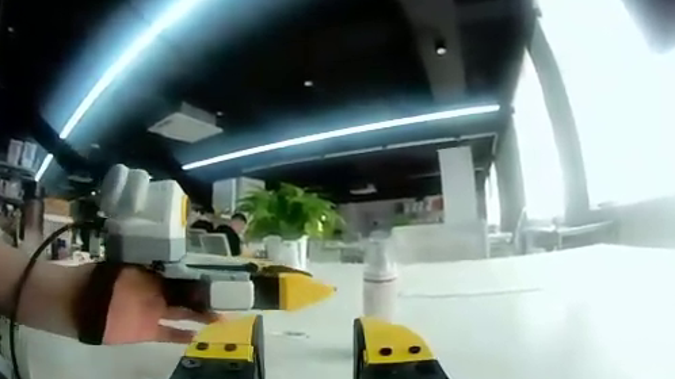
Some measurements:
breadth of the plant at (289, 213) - 7.3 inches.
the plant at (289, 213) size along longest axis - 13.1 inches.
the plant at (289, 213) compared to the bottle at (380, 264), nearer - The bottle.
